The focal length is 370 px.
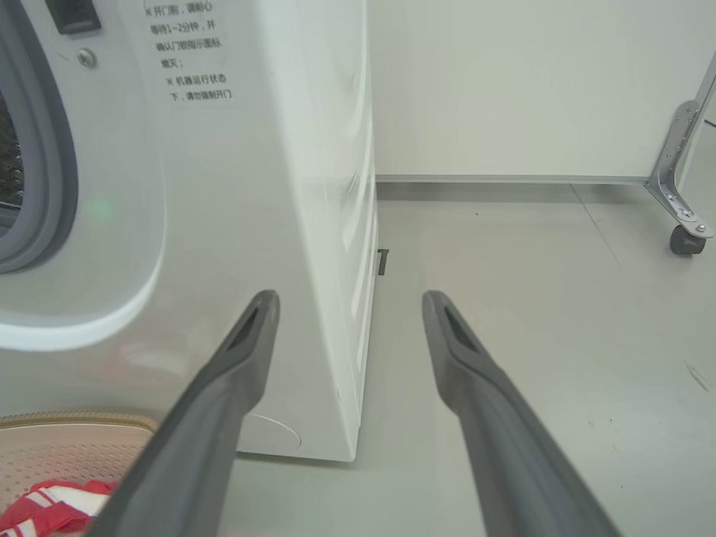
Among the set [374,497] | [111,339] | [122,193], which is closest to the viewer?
[122,193]

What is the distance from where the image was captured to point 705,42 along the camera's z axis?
640mm

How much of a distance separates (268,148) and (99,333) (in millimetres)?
235

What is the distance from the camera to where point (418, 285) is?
692 mm

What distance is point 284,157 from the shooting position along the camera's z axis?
0.18 meters

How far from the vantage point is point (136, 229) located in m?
0.24

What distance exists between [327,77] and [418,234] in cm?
58.0

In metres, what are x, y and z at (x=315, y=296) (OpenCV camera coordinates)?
(-0.029, 0.019, 0.242)

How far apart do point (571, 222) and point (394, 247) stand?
15.10 inches

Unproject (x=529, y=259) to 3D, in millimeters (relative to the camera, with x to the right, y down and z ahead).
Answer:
(329, -16, 731)

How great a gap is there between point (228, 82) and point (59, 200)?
156mm

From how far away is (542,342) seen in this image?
22.42 inches

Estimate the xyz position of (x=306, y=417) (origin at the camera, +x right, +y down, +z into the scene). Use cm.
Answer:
(-5.1, 14.7, 34.8)

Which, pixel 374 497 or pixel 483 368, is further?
pixel 374 497

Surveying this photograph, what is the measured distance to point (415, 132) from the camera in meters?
0.79

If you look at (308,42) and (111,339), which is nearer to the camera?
(308,42)

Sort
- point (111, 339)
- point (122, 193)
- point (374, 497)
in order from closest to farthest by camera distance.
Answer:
point (122, 193) → point (111, 339) → point (374, 497)

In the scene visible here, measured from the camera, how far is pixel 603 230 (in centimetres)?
78.6

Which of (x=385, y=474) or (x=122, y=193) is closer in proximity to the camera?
(x=122, y=193)

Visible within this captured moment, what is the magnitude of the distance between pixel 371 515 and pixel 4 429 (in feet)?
1.32

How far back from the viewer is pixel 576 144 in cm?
77.0

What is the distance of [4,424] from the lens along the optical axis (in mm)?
334

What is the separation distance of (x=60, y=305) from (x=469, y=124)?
0.74 meters
